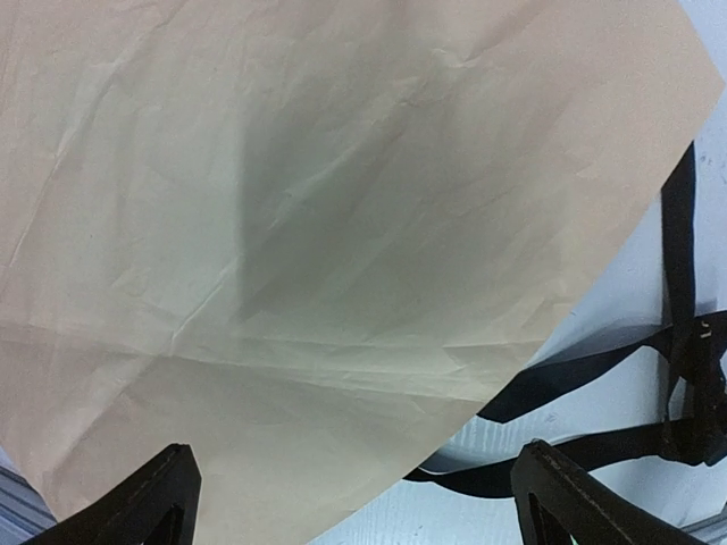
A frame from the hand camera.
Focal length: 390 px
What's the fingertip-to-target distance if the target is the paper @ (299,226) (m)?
About 0.123 metres
